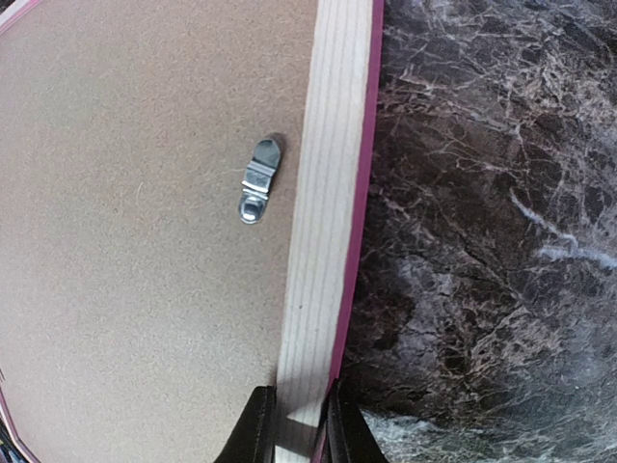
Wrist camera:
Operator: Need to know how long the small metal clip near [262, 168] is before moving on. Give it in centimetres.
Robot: 3 centimetres
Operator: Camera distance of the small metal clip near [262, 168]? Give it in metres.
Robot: 0.09 metres
